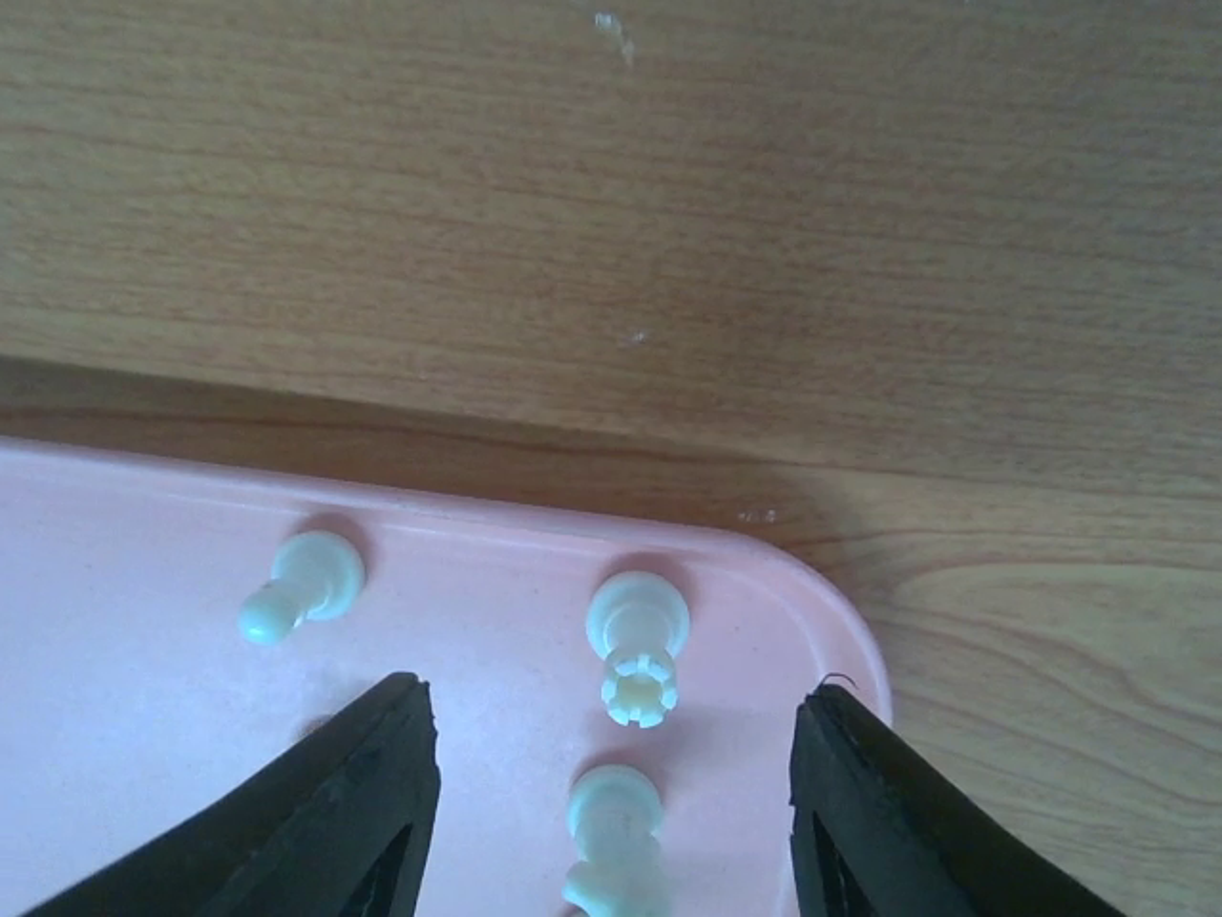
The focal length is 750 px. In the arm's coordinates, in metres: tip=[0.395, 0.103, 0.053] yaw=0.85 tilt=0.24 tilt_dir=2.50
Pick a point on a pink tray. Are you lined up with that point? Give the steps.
Pink tray: at (142, 707)
Spot straight below the gripper: (622, 667)
Gap right in the image ≈ -0.091 m
Gap up in the image ≈ -0.022 m
Image right, in the arm's axes = (cos(yaw), sin(yaw)) = (cos(0.85), sin(0.85)) = (0.660, 0.751)
Image up, in the arm's axes = (-sin(yaw), cos(yaw)) = (-0.751, 0.660)
Move = gap right · image right + gap up · image up = -0.091 · (0.660, 0.751) + (-0.022) · (-0.751, 0.660) = (-0.044, -0.083) m
Target = tip + move = (0.395, 0.103) + (-0.044, -0.083) = (0.351, 0.020) m
Length of the move = √((-0.044)² + (-0.083)²) = 0.094 m
Lined up (within 0.02 m)? 0.094 ≥ 0.02, so no
